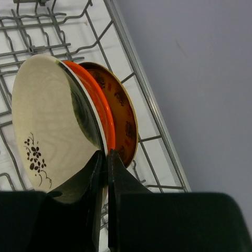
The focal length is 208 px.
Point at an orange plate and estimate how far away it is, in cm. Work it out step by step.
Position in the image: (103, 112)
Opposite edges: (76, 64), (115, 140)
Apparent size = √((115 - 76)² + (140 - 64)²) = 85 px
True size ≈ 9.0 cm
Distance from the camera = focal length × true size / apparent size = 208 × 9.0 / 85 = 22.0 cm
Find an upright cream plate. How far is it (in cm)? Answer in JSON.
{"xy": [50, 116], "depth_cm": 19.1}
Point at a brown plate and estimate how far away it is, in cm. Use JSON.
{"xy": [123, 112], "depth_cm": 24.3}
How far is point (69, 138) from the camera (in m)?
0.182
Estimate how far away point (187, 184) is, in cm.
42.6
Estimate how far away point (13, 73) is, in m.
0.307
